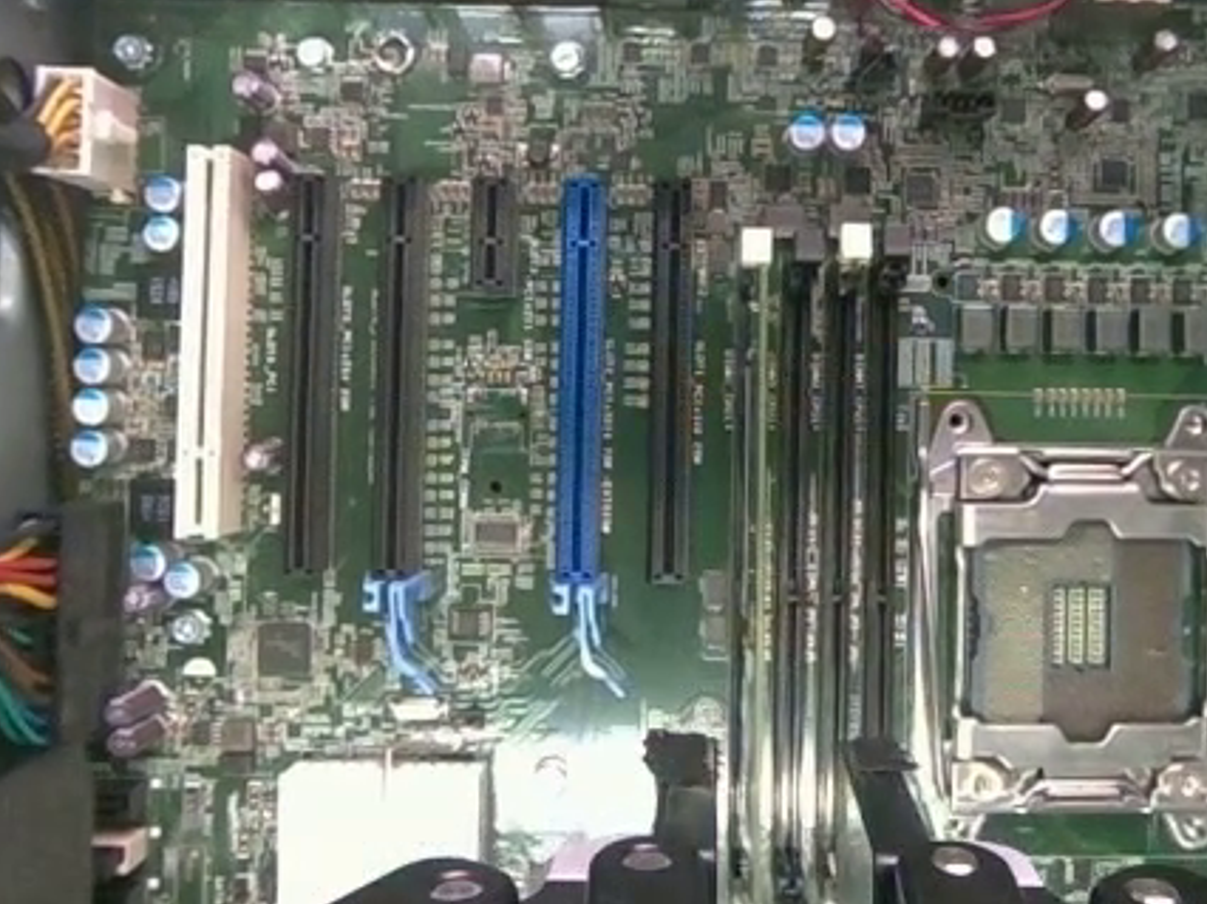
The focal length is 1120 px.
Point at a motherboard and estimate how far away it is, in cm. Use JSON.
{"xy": [777, 383], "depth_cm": 25.9}
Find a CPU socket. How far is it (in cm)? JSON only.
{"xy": [1086, 681], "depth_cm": 25.7}
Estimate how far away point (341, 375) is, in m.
0.257
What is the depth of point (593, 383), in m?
0.254
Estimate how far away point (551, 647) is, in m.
0.256
